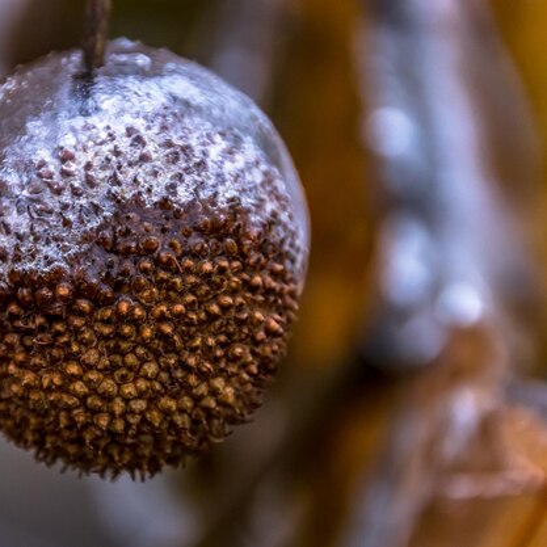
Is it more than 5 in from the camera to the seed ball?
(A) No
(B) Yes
(A)
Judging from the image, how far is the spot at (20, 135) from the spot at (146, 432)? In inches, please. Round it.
1 in
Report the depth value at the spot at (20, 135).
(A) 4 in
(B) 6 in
(A)
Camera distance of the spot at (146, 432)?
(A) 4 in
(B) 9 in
(A)
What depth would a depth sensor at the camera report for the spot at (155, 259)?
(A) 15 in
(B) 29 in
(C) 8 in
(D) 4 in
(D)
